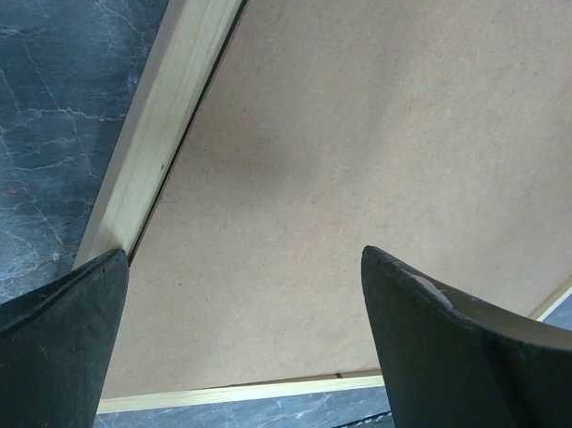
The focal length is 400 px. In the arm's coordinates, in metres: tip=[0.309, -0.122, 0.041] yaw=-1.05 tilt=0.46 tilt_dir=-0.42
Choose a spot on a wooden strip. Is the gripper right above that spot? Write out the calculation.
Wooden strip: pixel (204, 3)
Where the gripper would land: (220, 217)
Error right in the image ~ -0.002 m
Error up in the image ~ 0.082 m
Image right, in the arm's axes = (cos(yaw), sin(yaw)) = (cos(-1.05), sin(-1.05)) = (0.498, -0.867)
Image up, in the arm's axes = (-sin(yaw), cos(yaw)) = (0.867, 0.498)
Move = error right * image right + error up * image up = -0.002 * (0.498, -0.867) + 0.082 * (0.867, 0.498) = (0.070, 0.043) m
New position = tip + move = (0.309, -0.122) + (0.070, 0.043) = (0.379, -0.079) m
Length of the move = sqrt(0.070**2 + 0.043**2) = 0.082 m
Lined up (within 0.02 m)? 0.082 >= 0.02, so no
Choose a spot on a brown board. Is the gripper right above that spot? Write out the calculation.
Brown board: pixel (415, 124)
Where the gripper would land: (220, 217)
Error right in the image ~ 0.092 m
Error up in the image ~ 0.027 m
Image right, in the arm's axes = (cos(yaw), sin(yaw)) = (cos(-1.05), sin(-1.05)) = (0.498, -0.867)
Image up, in the arm's axes = (-sin(yaw), cos(yaw)) = (0.867, 0.498)
Move = error right * image right + error up * image up = 0.092 * (0.498, -0.867) + 0.027 * (0.867, 0.498) = (0.069, -0.066) m
New position = tip + move = (0.309, -0.122) + (0.069, -0.066) = (0.378, -0.188) m
Length of the move = sqrt(0.069**2 + (-0.066)**2) = 0.095 m
Lined up (within 0.02 m)? 0.095 >= 0.02, so no
